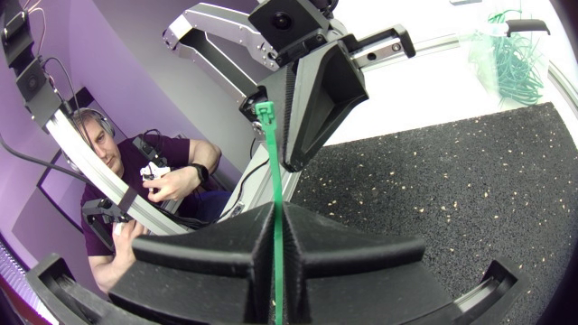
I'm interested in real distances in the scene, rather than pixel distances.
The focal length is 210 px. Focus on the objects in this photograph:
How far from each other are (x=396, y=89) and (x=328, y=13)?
14.11 inches

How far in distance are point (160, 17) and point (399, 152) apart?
160.8 centimetres

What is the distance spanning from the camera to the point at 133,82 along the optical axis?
3.598 feet

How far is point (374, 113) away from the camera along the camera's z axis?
43.7 cm

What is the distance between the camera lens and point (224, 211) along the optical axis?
518 millimetres

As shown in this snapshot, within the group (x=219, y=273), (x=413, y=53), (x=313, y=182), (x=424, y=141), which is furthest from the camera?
(x=313, y=182)

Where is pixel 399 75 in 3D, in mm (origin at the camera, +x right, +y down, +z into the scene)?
(335, -217, 480)

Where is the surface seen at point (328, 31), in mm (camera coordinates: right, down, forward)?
(43, -108, 157)

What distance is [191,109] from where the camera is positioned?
1284 mm

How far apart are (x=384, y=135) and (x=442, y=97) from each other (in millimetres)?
171

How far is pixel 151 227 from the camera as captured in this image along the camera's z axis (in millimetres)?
219

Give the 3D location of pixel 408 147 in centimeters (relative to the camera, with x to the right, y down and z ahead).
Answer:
(21.9, -0.8, 30.3)

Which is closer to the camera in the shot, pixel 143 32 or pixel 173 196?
pixel 173 196

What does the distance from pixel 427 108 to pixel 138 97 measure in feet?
5.188

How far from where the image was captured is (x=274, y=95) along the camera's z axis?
0.438ft

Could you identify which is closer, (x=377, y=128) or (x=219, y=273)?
(x=219, y=273)

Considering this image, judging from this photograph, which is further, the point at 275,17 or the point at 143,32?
the point at 143,32

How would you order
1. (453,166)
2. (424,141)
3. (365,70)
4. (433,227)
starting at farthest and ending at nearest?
(365,70), (424,141), (453,166), (433,227)

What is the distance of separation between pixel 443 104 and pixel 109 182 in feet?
1.888

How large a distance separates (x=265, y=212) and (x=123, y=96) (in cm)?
168.1

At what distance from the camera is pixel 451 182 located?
21.0 centimetres

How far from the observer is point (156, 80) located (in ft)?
3.641

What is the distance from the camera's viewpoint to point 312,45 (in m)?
0.140
